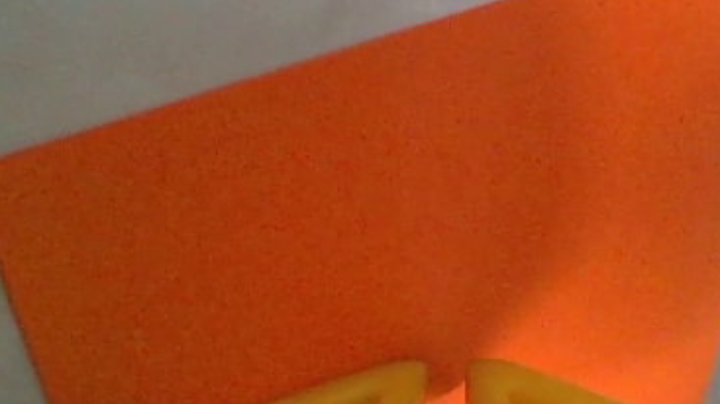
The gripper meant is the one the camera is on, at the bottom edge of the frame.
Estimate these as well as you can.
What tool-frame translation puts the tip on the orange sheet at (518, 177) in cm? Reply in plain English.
To get to the orange sheet at (518, 177): 0.9cm to the right, 2.8cm up and 0.6cm forward.
